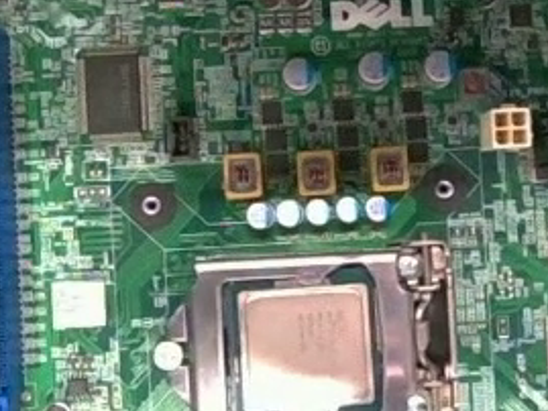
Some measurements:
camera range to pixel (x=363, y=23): 20.7 cm
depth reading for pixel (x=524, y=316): 20.7 cm
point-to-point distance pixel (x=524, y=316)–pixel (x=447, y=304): 2.1 cm
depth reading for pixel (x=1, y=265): 20.1 cm
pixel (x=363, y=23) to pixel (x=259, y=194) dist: 5.2 cm
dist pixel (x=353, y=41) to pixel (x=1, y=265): 10.4 cm
